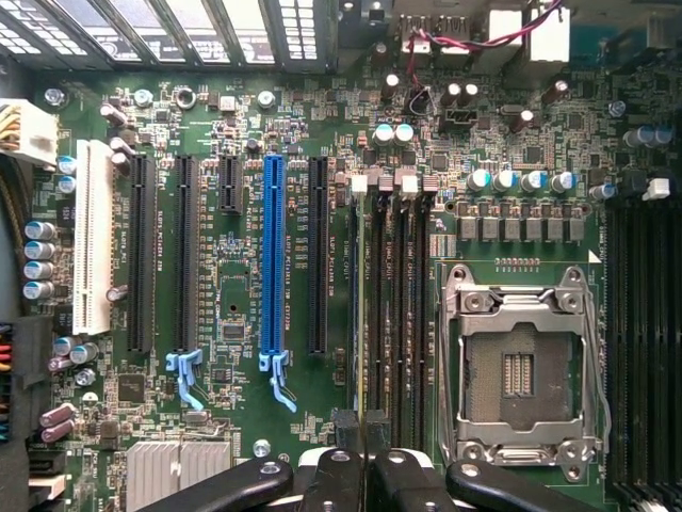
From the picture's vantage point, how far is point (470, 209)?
0.203 meters

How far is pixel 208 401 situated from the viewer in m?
0.198

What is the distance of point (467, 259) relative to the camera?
7.97 inches

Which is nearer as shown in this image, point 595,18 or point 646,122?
point 595,18

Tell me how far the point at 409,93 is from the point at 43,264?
190 mm

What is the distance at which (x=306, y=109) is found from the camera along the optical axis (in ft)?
0.665

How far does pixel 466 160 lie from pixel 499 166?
0.65 inches

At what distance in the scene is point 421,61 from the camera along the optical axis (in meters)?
0.196

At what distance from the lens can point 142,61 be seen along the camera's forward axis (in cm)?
19.3

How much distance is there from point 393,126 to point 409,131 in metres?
0.012

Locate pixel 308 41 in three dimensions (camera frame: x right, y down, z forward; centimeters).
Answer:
(-1.3, -9.2, 17.4)

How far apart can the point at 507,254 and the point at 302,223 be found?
0.101 m

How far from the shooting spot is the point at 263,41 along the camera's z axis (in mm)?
175

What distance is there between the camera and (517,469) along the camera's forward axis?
0.658 feet

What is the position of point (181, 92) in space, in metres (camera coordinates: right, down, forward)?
(-0.076, -0.081, 0.201)

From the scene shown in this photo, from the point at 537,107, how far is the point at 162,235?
19.3 cm

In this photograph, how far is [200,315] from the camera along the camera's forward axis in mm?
199

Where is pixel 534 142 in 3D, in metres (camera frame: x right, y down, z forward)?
(0.095, -0.058, 0.205)
